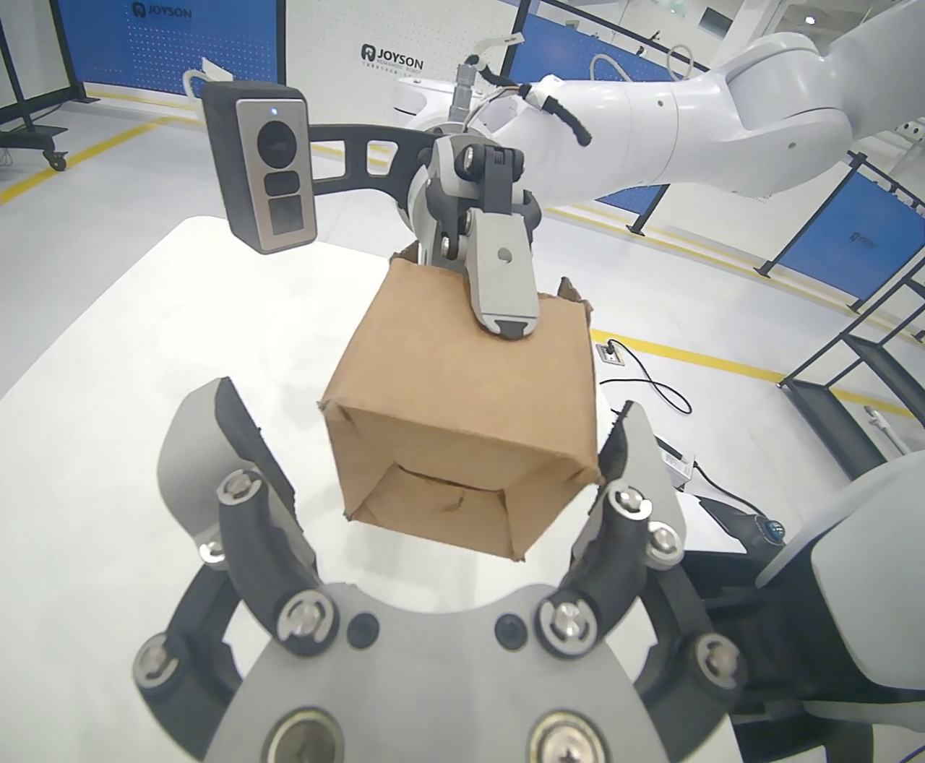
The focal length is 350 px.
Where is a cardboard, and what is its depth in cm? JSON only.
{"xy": [464, 436], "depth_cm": 9.0}
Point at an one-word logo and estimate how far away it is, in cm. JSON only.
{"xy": [380, 59], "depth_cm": 215.8}
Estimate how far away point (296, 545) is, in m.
0.075
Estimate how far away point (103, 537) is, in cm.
21.1
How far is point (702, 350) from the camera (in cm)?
189.3
